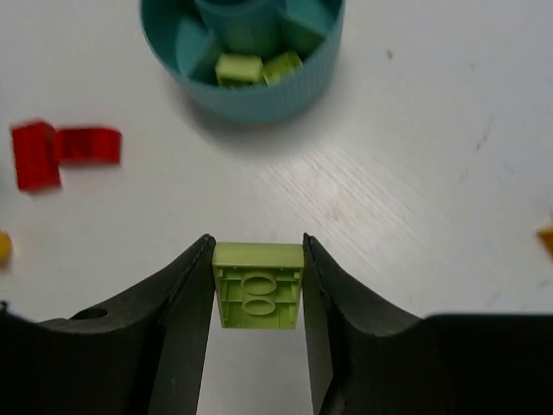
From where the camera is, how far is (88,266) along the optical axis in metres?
0.353

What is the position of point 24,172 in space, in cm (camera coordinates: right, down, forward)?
(-23.1, -3.2, 35.0)

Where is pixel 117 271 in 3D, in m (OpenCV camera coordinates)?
(-0.144, 0.058, 0.349)

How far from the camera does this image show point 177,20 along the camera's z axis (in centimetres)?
33.2

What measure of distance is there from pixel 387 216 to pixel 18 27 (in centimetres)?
41.7

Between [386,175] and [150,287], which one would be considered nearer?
[150,287]

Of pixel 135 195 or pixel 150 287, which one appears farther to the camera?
pixel 135 195

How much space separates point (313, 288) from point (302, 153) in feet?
0.822

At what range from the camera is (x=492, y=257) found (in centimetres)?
31.9

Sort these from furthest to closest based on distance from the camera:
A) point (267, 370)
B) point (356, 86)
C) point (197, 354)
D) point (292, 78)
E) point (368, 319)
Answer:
point (356, 86)
point (267, 370)
point (292, 78)
point (197, 354)
point (368, 319)

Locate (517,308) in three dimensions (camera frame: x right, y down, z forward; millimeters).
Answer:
(196, 82, 312)

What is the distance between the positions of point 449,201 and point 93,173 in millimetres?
325

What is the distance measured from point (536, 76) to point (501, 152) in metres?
0.077

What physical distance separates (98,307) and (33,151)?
335 millimetres

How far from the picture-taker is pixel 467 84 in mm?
338

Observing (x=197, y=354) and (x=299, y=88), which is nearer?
(x=197, y=354)

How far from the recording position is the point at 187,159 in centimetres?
35.6

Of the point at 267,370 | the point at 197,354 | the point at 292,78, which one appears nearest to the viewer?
the point at 197,354

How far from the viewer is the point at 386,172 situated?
0.336m

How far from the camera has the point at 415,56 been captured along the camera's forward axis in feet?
1.135

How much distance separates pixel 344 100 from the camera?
34.8 cm

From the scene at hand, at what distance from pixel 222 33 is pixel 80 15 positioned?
0.707 feet

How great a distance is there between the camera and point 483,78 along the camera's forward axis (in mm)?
338
